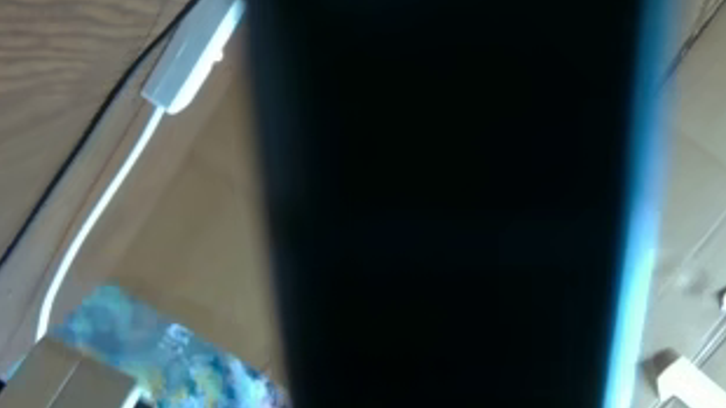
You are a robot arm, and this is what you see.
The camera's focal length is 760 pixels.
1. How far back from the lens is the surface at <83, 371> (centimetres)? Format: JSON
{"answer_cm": 16.4}
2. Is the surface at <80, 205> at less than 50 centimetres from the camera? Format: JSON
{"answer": false}
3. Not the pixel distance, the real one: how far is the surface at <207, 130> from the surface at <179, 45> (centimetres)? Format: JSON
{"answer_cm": 46.4}
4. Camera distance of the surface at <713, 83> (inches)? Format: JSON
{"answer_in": 37.6}
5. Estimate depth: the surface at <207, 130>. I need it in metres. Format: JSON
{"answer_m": 1.011}
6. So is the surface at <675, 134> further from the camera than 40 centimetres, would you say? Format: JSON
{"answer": true}
